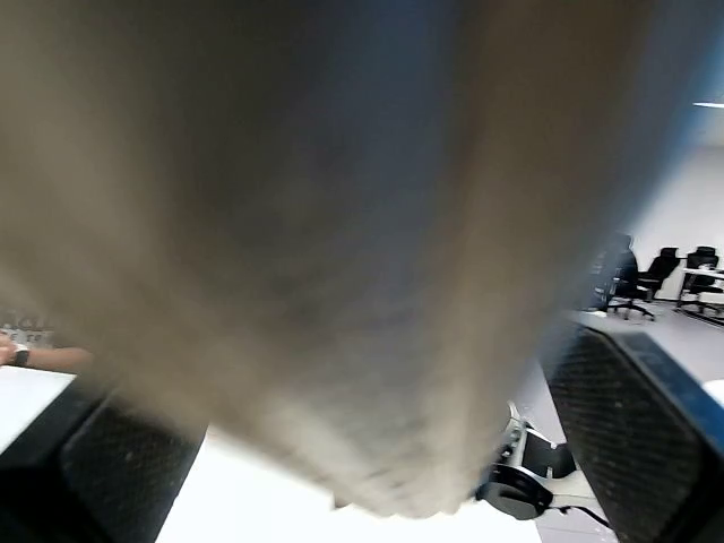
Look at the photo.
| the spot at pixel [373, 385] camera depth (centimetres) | 6 |
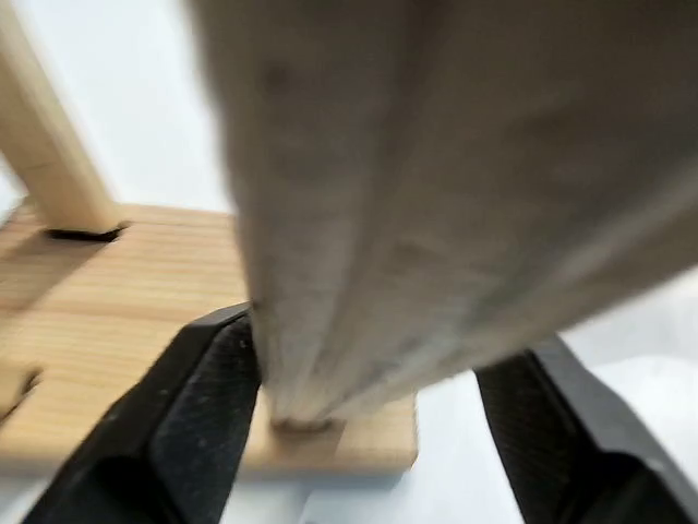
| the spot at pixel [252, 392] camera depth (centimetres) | 8 |
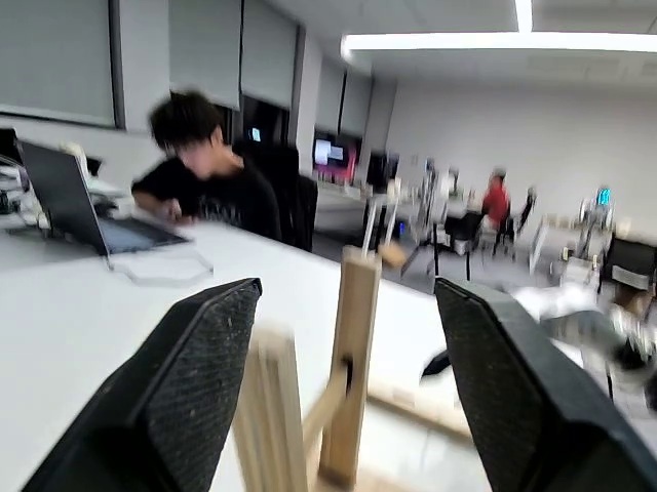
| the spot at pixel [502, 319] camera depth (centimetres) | 7 |
